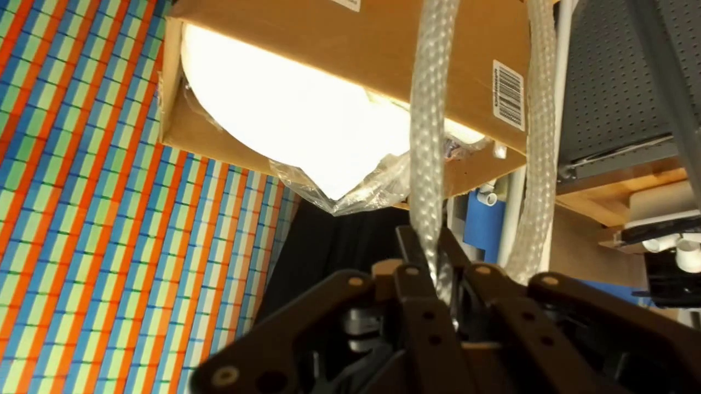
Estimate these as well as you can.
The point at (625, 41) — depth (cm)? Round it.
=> Around 105 cm.
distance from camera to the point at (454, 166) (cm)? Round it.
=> Around 59 cm.
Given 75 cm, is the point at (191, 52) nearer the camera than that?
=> Yes.
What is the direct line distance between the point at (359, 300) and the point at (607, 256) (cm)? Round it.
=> Around 181 cm.
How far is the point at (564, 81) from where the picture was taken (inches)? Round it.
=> Around 43 in.
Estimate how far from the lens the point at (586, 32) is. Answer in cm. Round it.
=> Around 115 cm.
